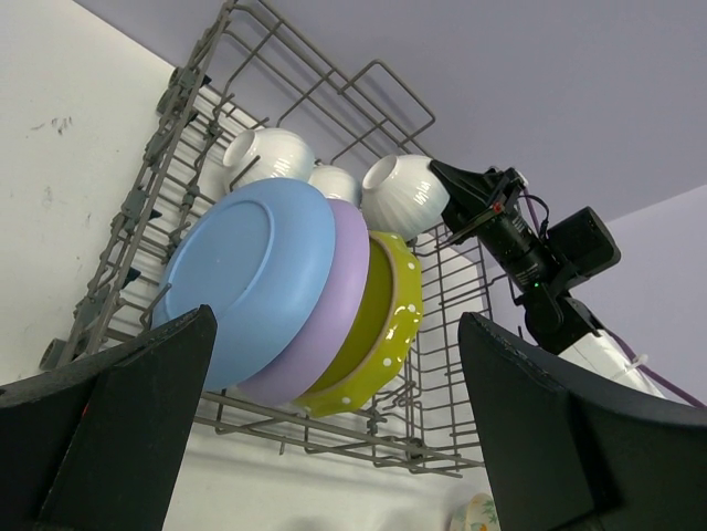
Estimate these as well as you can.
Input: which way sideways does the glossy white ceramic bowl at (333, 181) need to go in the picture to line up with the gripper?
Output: right
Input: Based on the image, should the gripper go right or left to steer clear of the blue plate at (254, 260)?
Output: right
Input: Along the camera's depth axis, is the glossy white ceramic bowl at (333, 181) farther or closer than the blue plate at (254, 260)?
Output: farther
